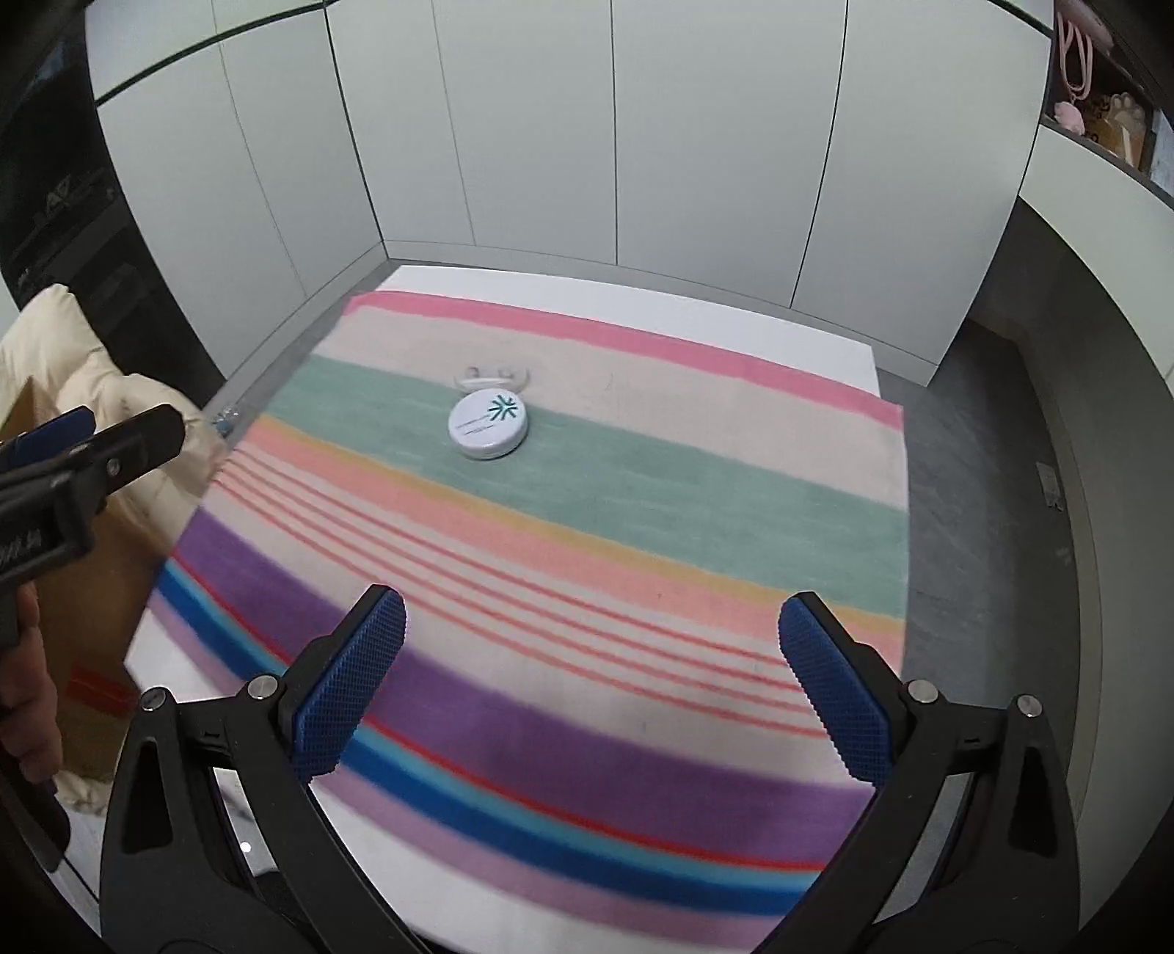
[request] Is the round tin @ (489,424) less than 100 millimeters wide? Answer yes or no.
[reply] yes
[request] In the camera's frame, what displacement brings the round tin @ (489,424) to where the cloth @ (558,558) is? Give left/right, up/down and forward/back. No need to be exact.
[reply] right by 51 millimeters; down by 83 millimeters; back by 41 millimeters
